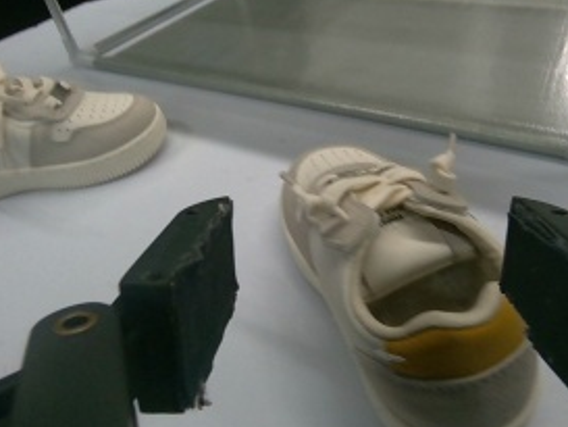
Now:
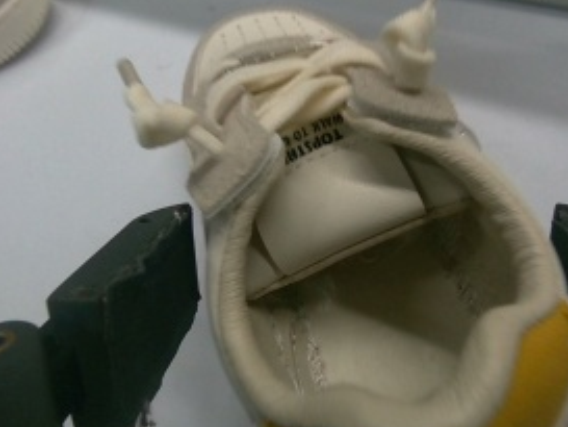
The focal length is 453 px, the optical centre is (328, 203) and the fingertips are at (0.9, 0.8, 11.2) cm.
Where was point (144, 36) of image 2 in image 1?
[233, 157]
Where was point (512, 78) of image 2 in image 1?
[497, 193]
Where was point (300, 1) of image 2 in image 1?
[349, 139]
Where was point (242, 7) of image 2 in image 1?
[314, 142]
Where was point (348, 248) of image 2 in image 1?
[409, 277]
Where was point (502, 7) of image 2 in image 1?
[487, 148]
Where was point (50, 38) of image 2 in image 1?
[163, 155]
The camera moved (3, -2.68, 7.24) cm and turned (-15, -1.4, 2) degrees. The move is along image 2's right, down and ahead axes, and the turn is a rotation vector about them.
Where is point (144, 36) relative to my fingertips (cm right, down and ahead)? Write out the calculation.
Match in image 1: (233, 157)
Lens distortion: small
Corrected for the turn = (233, 157) rotated by (15, 1.4, -2) degrees = (235, 35)
Disparity in x = 235 − 144 = 91 px
Pixels from centre = 235 − 328 = -93 px
Depth = (focal length × move right − pixels from centre × move ahead) ÷ disparity = (453 × 3 − (-93) × 7.24) ÷ 91 = (1359 − (-673.32)) ÷ 91 = 2032.32 ÷ 91 = 22.3 cm
Right of the camera = (x − centre x) × depth ÷ focal length = (144 − 328) × 22.3 ÷ 453 = -9.1 cm
Down from the camera = (y − centre y) × depth ÷ focal length = (36 − 203) × 22.3 ÷ 453 = -8.2 cm
From the fingertips = (right, down, depth) − fingertips = (-9.1, -8.2, 22.3) − (0.9, 0.8, 11.2) = (-10.0, -9.0, 11.1) cm
Between the fingers? no
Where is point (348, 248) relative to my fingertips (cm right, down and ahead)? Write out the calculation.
Match in image 1: (409, 277)
Lens distortion: small
Corrected for the turn = (409, 277) rotated by (15, 1.4, -2) degrees = (420, 155)
Disparity in y = 155 − 248 = -93 px
Pixels from centre = 155 − 203 = -48 px
Depth = (focal length × move down − pixels from centre × move ahead) ÷ disparity = (453 × (-2.68) − (-48) × 7.24) ÷ (-93) = (-1214.04 − (-347.52)) ÷ (-93) = -866.52 ÷ (-93) = 9.3 cm
Right of the camera = (x − centre x) × depth ÷ focal length = (348 − 328) × 9.3 ÷ 453 = 0.4 cm
Down from the camera = (y − centre y) × depth ÷ focal length = (248 − 203) × 9.3 ÷ 453 = 0.9 cm
From the fingertips = (right, down, depth) − fingertips = (0.4, 0.9, 9.3) − (0.9, 0.8, 11.2) = (-0.5, 0.1, -1.9) cm
Between the fingers? yes
